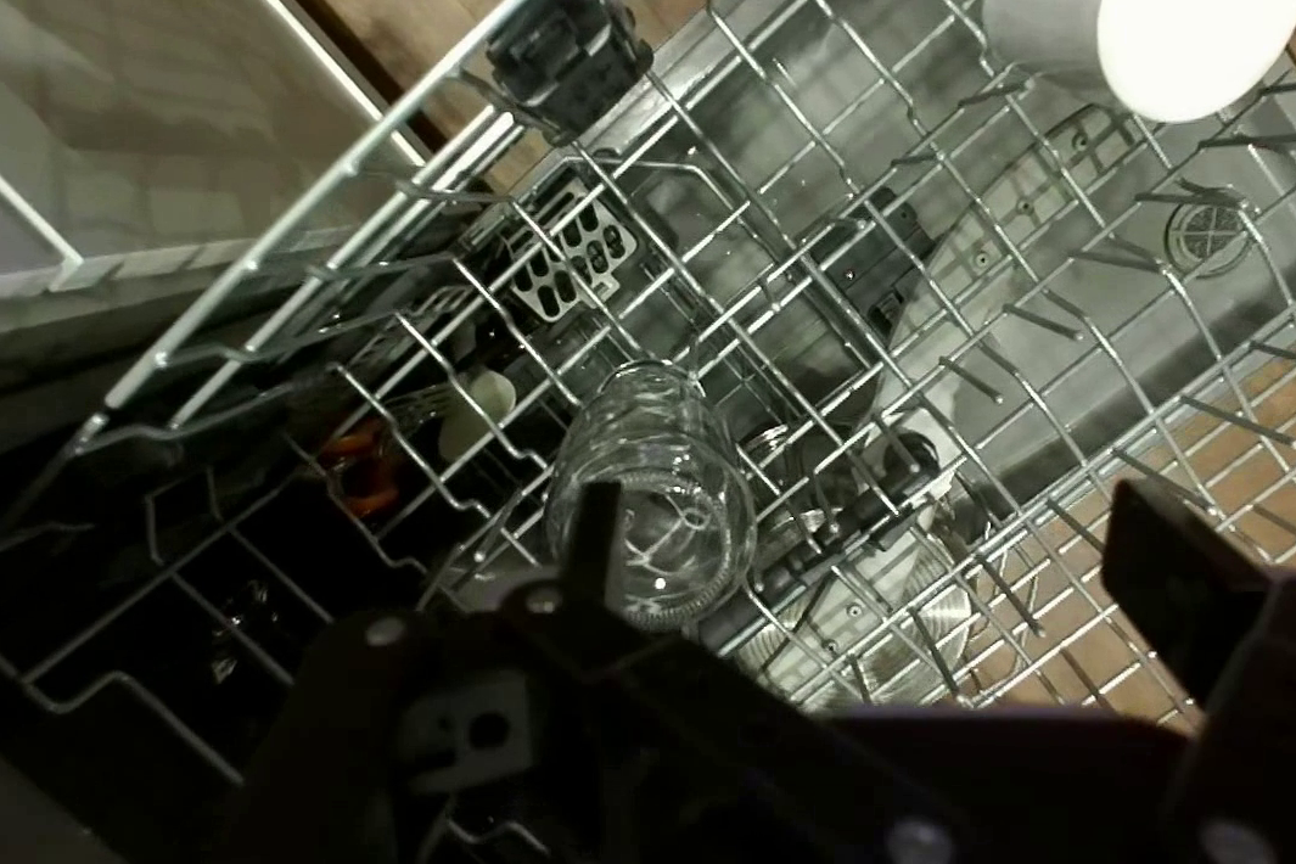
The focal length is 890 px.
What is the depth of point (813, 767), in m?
0.079
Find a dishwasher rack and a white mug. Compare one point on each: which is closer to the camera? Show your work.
Dishwasher rack: at (286, 226), depth ≈ 25.3 cm
White mug: at (1198, 43), depth ≈ 32.6 cm
Comparison: 25.3 < 32.6
Answer: dishwasher rack
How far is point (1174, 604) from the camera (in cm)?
13.8
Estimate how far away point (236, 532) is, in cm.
42.4
